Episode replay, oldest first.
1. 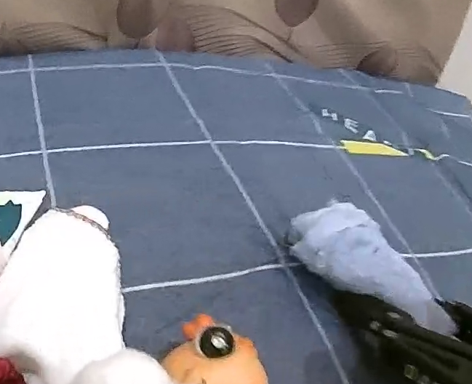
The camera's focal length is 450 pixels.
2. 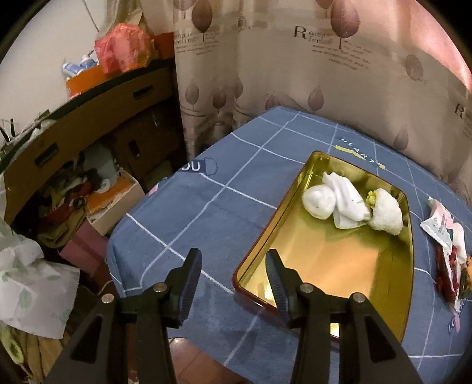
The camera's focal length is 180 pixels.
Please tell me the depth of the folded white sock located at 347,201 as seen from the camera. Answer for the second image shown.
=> roughly 19.7 centimeters
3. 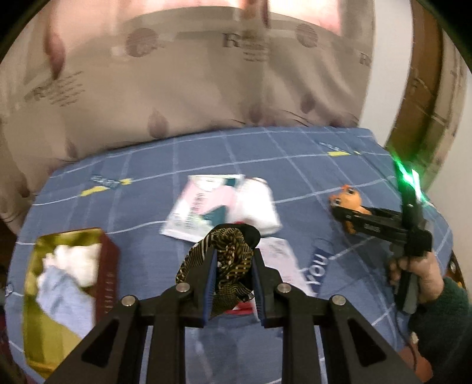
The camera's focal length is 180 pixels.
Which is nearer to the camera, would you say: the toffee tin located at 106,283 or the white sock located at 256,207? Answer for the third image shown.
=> the toffee tin
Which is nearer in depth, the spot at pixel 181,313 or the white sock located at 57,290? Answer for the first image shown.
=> the white sock located at 57,290
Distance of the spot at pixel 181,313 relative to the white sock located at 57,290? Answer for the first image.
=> roughly 7.4 centimeters
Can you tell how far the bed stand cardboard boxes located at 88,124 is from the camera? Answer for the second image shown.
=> roughly 39.7 centimeters
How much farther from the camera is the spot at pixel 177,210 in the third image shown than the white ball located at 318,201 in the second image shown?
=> 3.5 centimeters
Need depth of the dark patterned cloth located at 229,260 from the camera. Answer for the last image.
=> roughly 11.1 centimeters
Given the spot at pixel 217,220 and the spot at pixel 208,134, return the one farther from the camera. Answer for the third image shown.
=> the spot at pixel 208,134
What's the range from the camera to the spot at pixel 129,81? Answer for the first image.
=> roughly 38.1 centimeters
